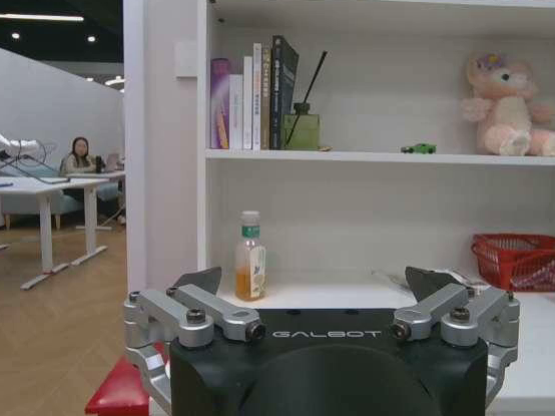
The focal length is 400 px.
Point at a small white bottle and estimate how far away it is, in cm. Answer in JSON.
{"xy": [248, 251], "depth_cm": 88.7}
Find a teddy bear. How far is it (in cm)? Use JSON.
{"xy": [503, 110], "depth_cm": 99.6}
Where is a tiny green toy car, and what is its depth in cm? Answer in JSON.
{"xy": [423, 147], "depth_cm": 92.5}
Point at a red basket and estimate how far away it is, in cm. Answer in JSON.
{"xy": [516, 263], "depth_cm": 96.7}
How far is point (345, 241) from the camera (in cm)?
112.8
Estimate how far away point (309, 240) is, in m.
1.124
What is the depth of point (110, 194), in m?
5.535
